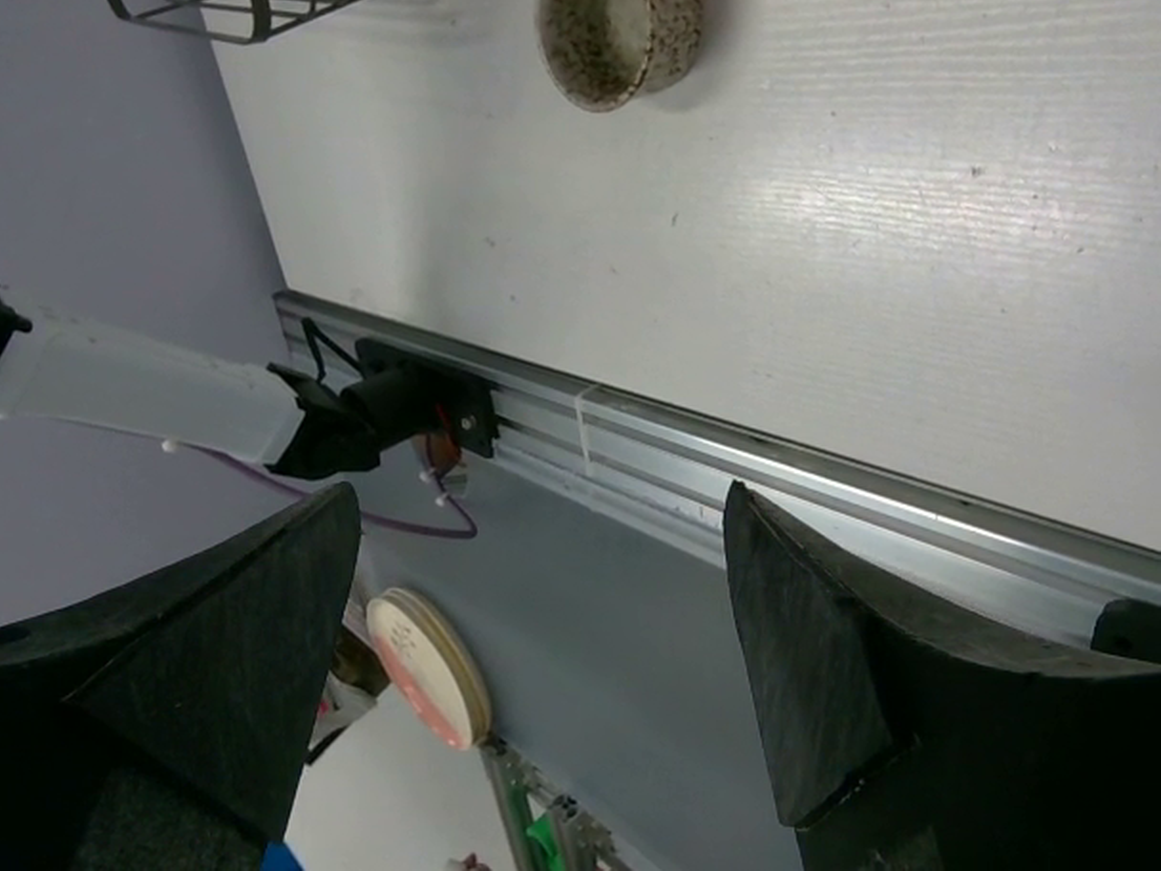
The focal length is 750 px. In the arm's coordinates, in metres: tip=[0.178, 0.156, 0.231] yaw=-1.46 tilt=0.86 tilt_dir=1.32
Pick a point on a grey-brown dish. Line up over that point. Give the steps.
Grey-brown dish: at (619, 16)
Spot straight below the gripper: (1003, 223)
Offset right in the picture ~ -0.187 m
Offset up in the picture ~ 0.052 m
Picture right, in the arm's axes = (cos(yaw), sin(yaw)) = (cos(-1.46), sin(-1.46)) = (0.111, -0.994)
Picture up, in the arm's axes = (-sin(yaw), cos(yaw)) = (0.994, 0.111)
Move = offset right * picture right + offset up * picture up = -0.187 * (0.111, -0.994) + 0.052 * (0.994, 0.111) = (0.031, 0.192) m
Goal = tip + move = (0.178, 0.156) + (0.031, 0.192) = (0.209, 0.348) m
Distance to move = sqrt(0.031**2 + 0.192**2) = 0.194 m
Already lined up (within 0.02 m)? 0.194 >= 0.02, so no
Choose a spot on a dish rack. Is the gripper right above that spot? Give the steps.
Dish rack: at (258, 2)
Spot straight below the gripper: (1003, 223)
Offset right in the picture ~ -0.338 m
Offset up in the picture ~ 0.056 m
Picture right, in the arm's axes = (cos(yaw), sin(yaw)) = (cos(-1.46), sin(-1.46)) = (0.111, -0.994)
Picture up, in the arm's axes = (-sin(yaw), cos(yaw)) = (0.994, 0.111)
Move = offset right * picture right + offset up * picture up = -0.338 * (0.111, -0.994) + 0.056 * (0.994, 0.111) = (0.018, 0.342) m
Goal = tip + move = (0.178, 0.156) + (0.018, 0.342) = (0.196, 0.498) m
Distance to move = sqrt(0.018**2 + 0.342**2) = 0.342 m
Lined up (within 0.02 m)? 0.342 >= 0.02, so no
